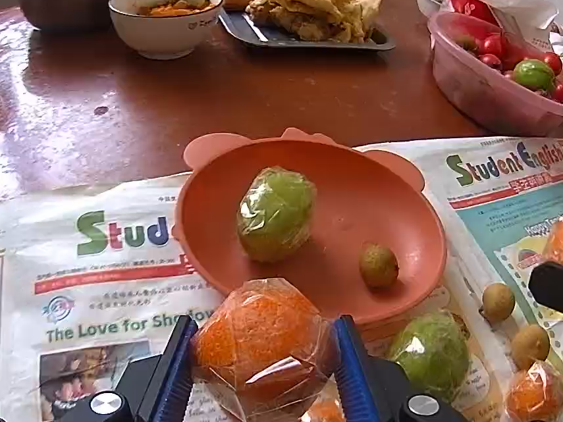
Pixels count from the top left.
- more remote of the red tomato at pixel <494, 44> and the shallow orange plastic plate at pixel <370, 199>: red tomato
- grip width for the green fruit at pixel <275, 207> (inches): 1.5
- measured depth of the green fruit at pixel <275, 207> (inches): 8.2
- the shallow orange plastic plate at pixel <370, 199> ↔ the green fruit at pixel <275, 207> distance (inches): 3.4
